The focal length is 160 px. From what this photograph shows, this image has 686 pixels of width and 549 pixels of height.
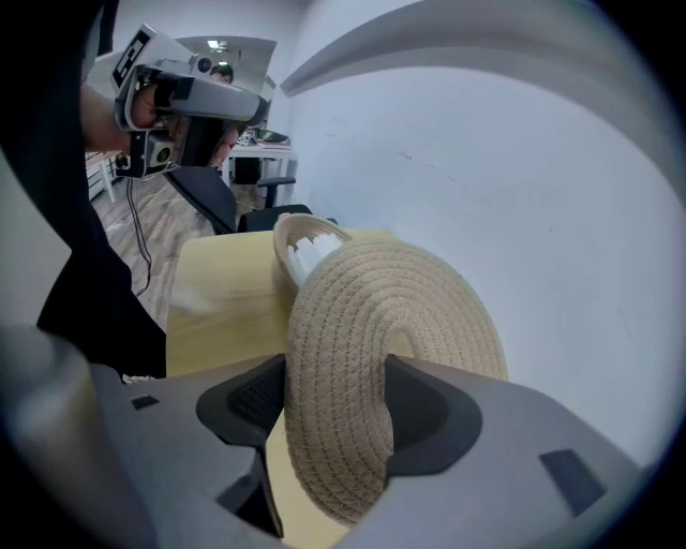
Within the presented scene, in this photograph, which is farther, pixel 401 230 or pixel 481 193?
pixel 401 230

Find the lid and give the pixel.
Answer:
[401, 311]

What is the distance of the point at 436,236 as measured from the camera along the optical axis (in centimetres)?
42.3

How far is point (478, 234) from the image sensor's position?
0.321 m

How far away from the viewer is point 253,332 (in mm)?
213

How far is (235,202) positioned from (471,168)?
3.247 ft

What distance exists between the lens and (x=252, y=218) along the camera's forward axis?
854mm

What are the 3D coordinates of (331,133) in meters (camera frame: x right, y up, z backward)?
(-0.060, 0.821, -0.769)

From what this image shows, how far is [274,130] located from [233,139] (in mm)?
2698

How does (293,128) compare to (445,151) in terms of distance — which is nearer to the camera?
(445,151)

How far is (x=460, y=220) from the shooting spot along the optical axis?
354 mm

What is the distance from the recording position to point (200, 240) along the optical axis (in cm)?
28.1

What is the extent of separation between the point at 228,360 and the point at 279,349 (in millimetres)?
72

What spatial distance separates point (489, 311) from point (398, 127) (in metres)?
0.638

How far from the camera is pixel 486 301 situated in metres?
0.325

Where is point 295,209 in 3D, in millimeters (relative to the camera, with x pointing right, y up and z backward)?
(-317, 438, -1032)

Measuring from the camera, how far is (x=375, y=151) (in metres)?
0.544

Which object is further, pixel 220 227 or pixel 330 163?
pixel 330 163
